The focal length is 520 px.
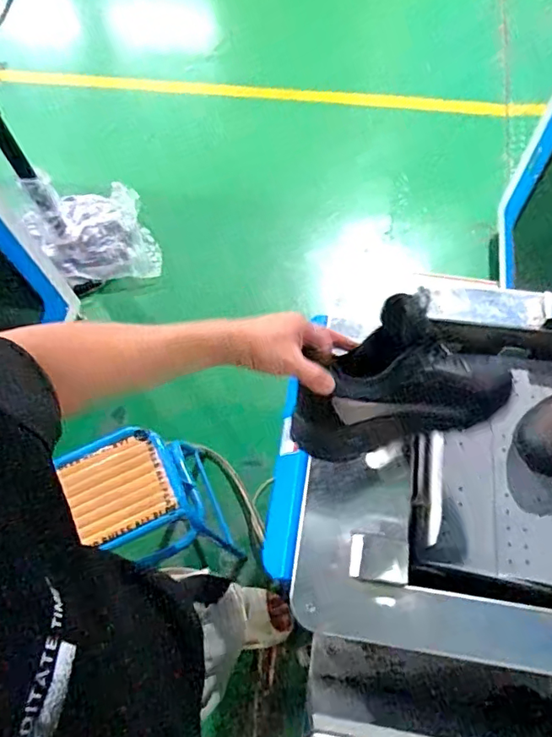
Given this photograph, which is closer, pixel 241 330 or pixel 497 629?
pixel 241 330

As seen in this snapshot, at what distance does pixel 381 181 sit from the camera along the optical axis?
2.062 metres

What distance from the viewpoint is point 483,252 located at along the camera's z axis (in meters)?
2.025

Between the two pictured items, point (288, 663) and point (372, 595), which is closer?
point (372, 595)

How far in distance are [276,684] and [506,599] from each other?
33.53 inches

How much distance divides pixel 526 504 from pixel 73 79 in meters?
2.531

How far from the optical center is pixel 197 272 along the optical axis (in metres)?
1.942

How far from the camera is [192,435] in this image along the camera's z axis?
5.233ft

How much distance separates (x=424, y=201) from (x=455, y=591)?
166.2 centimetres

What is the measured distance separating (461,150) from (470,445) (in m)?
1.617

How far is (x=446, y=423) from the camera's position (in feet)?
2.270

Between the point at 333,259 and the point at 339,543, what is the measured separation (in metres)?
1.395

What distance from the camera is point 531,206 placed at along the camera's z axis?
1572 millimetres

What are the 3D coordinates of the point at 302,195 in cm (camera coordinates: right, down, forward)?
(10.8, -69.9, 211.0)

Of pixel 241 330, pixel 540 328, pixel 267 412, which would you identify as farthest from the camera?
pixel 267 412

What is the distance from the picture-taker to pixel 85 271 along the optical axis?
71.80 inches

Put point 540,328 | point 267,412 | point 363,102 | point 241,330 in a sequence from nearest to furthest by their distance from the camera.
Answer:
point 241,330, point 540,328, point 267,412, point 363,102

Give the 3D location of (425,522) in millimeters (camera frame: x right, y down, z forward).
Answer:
(229, 236, 798)

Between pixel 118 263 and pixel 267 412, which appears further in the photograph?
pixel 118 263

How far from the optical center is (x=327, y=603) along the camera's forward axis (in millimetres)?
749

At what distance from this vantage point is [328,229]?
2052 mm

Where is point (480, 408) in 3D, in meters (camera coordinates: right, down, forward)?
(0.272, 0.053, 0.693)

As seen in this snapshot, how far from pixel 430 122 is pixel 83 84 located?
1544 mm
